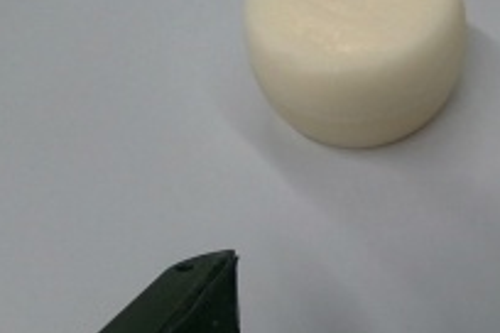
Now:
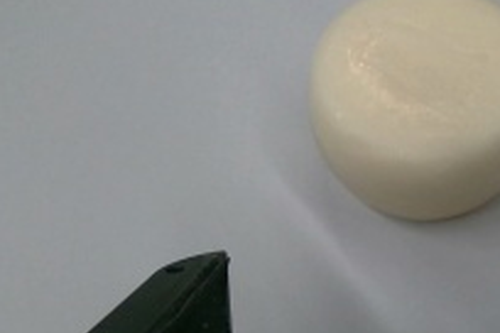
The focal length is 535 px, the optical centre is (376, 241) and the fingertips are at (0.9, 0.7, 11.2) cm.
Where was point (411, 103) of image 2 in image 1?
[335, 24]
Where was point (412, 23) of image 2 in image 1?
out of view
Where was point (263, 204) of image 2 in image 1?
[212, 150]
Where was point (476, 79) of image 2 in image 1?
out of view
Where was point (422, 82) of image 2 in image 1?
[345, 5]
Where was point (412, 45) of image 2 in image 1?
out of view
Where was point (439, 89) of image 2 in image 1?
[361, 10]
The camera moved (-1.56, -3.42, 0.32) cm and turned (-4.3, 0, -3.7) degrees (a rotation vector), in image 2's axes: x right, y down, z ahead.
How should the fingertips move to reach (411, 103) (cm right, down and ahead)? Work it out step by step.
Match in image 1: (335, 24)
Lens distortion: small
Without the rotation = (335, 24) rotated by (4.3, 0, 3.7) degrees = (349, -27)
Parallax in y = -27 − 103 = -130 px
Pixels from centre = -27 − 241 = -268 px
Depth = (focal length × move down − pixels from centre × move ahead) / parallax = (535 × (-3.42) − (-268) × 0.32) / (-130) = (-1829.7 − (-85.76)) / (-130) = -1743.94 / (-130) = 13.4 cm
Right of the camera = (x − centre x) × depth / focal length = (411 − 376) × 13.4 / 535 = 0.9 cm
Down from the camera = (y − centre y) × depth / focal length = (103 − 241) × 13.4 / 535 = -3.5 cm
From the fingertips = (right, down, depth) − fingertips = (0.9, -3.5, 13.4) − (0.9, 0.7, 11.2) = (0.0, -4.2, 2.2) cm
Would closing now pinch that exact spot? no
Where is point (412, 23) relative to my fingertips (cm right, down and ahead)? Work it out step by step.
Match in image 1: out of view, so can't triangulate
Depth by eye ≈ 14.2 cm
Right of the camera = (x − centre x) × depth / focal length = (412 − 376) × 14.2 / 535 = 1.0 cm
Down from the camera = (y − centre y) × depth / focal length = (23 − 241) × 14.2 / 535 = -5.8 cm
From the fingertips = (right, down, depth) − fingertips = (1.0, -5.8, 14.2) − (0.9, 0.7, 11.2) = (0.1, -6.5, 3.0) cm
Would closing now pinch that exact spot? no
